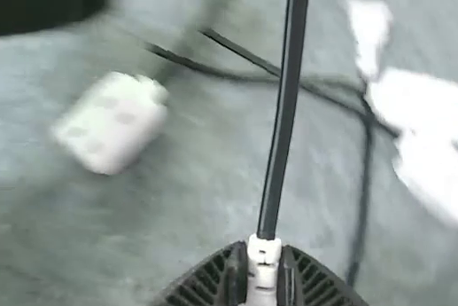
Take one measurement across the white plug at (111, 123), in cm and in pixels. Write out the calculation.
Physical size ≈ 5.6 cm
Edge pixels: (79, 159), (152, 80)
Apparent size = √((152 − 79)² + (159 − 80)²) = 108 px
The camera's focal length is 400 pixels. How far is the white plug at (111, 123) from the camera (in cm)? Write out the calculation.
Distance from the camera = focal length × physical size / apparent size = 400 × 5.6 / 108 = 20.7 cm
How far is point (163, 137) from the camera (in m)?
0.229
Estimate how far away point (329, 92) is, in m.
0.245
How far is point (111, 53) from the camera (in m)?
0.231
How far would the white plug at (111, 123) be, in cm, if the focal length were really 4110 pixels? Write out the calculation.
Distance from the camera = focal length × physical size / apparent size = 4110 × 5.6 / 108 = 213.1 cm
